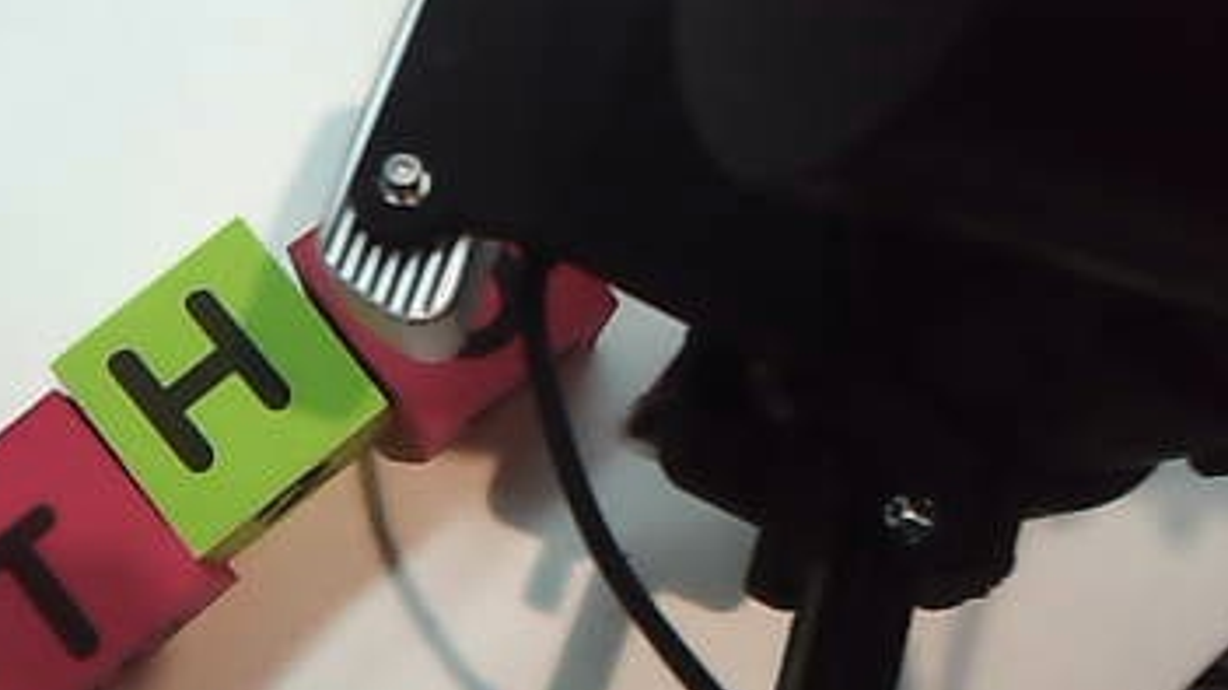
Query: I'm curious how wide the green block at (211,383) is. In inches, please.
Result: I'd estimate 2.0 in.
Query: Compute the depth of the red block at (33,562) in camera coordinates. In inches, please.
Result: The camera is 12.7 in from the red block at (33,562).
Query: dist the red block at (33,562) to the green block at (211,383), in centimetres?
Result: Estimated: 5.1 cm.
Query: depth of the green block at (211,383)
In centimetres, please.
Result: 32.9 cm, roughly.
